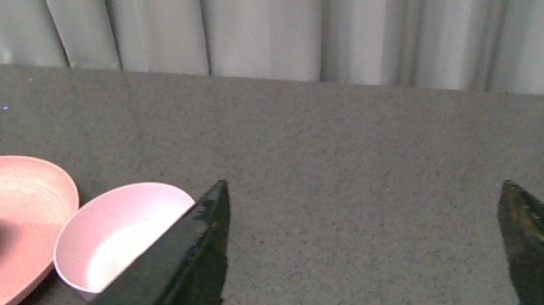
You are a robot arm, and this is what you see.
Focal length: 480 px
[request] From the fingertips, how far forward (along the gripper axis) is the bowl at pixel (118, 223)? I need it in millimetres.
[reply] 243 mm
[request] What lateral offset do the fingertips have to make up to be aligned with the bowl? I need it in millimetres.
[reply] left: 195 mm
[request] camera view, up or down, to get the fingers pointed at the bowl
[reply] down
